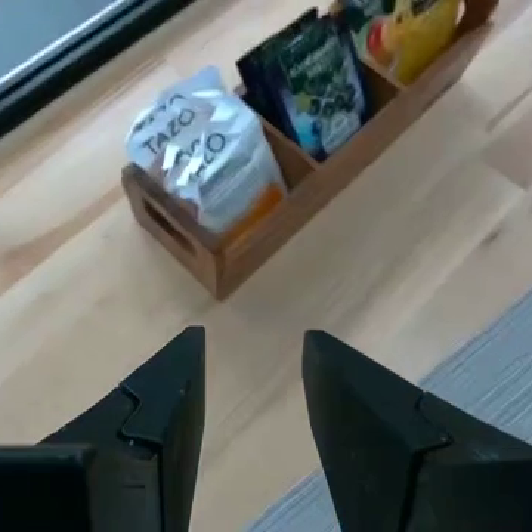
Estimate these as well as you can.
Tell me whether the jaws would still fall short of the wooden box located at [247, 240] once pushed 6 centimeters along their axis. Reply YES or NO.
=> YES
